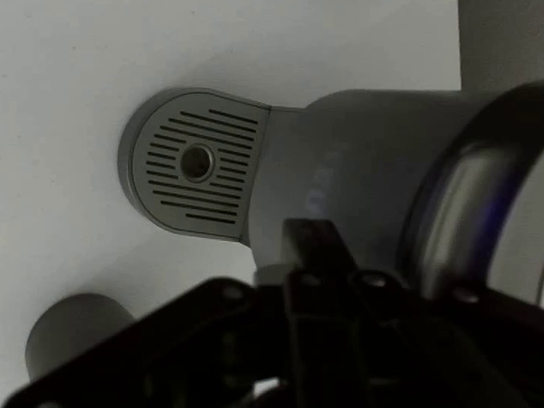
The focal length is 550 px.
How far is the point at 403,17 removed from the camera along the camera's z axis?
520 mm

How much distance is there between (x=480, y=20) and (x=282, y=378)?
74.4 cm

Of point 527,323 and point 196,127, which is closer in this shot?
point 527,323

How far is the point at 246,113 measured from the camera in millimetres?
420

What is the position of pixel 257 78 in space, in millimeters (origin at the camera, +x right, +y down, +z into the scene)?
(-12, -103, 452)

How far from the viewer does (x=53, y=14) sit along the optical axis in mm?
359

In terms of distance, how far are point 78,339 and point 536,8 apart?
65.3cm

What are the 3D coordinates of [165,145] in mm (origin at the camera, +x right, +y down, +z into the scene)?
(-77, -42, 394)

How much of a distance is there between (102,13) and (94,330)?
0.218 m

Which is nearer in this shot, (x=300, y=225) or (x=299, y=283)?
(x=299, y=283)

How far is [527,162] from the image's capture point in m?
0.157

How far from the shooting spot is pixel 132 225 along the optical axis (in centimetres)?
42.0

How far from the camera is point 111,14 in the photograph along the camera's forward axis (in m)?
0.380

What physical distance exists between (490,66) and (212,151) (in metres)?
0.515

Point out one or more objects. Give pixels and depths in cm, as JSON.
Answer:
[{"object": "lid", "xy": [524, 222], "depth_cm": 15.8}]

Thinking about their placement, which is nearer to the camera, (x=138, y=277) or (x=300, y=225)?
(x=300, y=225)

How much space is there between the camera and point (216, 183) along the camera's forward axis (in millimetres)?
420

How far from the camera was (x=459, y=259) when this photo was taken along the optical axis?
158 mm
